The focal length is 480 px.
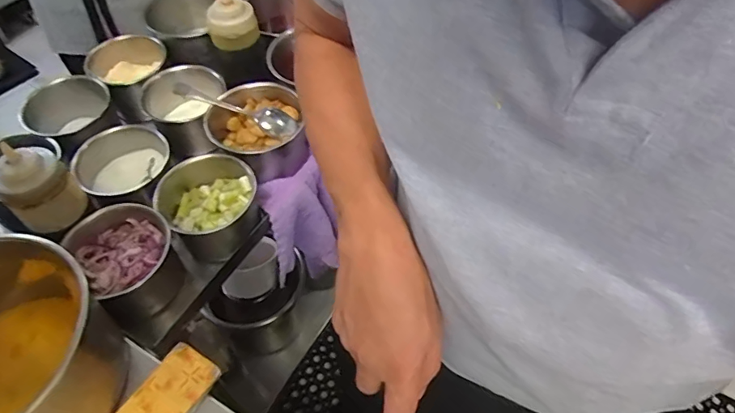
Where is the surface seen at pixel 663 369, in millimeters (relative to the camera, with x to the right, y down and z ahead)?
(175, 97, 285)

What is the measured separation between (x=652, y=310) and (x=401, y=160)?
15.9 cm

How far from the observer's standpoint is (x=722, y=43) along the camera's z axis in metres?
0.159

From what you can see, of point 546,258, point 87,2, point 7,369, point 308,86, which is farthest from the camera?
point 87,2

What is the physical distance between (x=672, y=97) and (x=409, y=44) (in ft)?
0.384

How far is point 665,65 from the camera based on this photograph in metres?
0.170

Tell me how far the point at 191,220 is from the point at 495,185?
485 mm

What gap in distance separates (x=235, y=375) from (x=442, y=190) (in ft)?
3.093

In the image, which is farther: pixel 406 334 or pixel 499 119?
pixel 406 334

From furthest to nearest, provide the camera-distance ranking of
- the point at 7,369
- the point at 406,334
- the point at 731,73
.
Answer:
the point at 7,369 > the point at 406,334 > the point at 731,73

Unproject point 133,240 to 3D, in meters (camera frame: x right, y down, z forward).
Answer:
(-0.286, 0.042, 0.586)

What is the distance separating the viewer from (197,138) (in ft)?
2.345

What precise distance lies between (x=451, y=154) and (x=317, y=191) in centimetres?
46.6

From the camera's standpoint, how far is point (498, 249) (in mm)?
287

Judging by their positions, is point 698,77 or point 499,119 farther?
point 499,119

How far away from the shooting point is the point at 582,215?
22.3 cm

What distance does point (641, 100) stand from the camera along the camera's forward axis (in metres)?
0.181

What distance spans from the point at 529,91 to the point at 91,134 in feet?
2.122

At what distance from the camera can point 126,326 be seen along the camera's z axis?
560 mm

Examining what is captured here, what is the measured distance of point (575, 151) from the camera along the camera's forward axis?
0.676 feet

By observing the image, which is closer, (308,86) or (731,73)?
(731,73)

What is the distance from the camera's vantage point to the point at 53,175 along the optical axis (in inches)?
20.73

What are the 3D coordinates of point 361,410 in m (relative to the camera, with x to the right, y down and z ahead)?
(-0.015, 0.512, 1.207)
